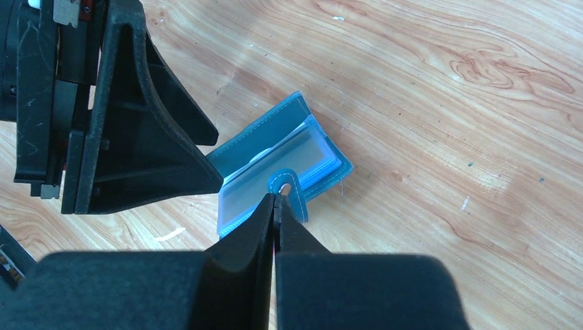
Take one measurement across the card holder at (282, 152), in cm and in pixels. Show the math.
True size ~ 9.4 cm
Opposite edges: (218, 215), (328, 136)
Apparent size = sqrt((328 - 218)**2 + (215 - 136)**2) = 135 px
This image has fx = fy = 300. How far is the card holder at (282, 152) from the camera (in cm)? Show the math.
Distance = focal length * true size / apparent size = 300 * 9.4 / 135 = 20.9 cm
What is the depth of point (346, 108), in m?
0.244
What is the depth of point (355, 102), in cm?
24.3
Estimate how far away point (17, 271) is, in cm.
30.2
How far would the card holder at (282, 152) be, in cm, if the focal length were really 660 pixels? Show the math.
Distance = focal length * true size / apparent size = 660 * 9.4 / 135 = 46.0 cm
